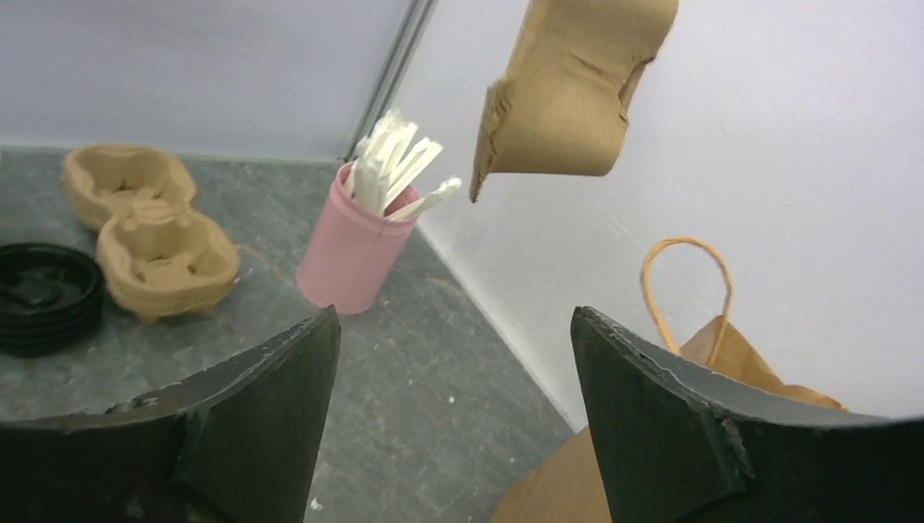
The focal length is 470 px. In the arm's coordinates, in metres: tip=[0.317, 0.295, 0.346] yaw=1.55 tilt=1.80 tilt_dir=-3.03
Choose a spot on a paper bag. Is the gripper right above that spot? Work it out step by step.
Paper bag: at (753, 361)
Spot straight below the gripper: below the picture
Offset right in the picture ≈ 0.249 m
Offset up in the picture ≈ 0.110 m
Picture right, in the arm's axes = (cos(yaw), sin(yaw)) = (cos(1.55), sin(1.55)) = (0.021, 1.000)
Picture up, in the arm's axes = (-sin(yaw), cos(yaw)) = (-1.000, 0.021)
Move = offset right * picture right + offset up * picture up = 0.249 * (0.021, 1.000) + 0.110 * (-1.000, 0.021) = (-0.105, 0.251) m
New position = tip + move = (0.317, 0.295) + (-0.105, 0.251) = (0.212, 0.546) m
Distance to move = sqrt((-0.105)^2 + 0.251^2) = 0.272 m
Lined up (within 0.02 m)? 0.272 >= 0.02, so no
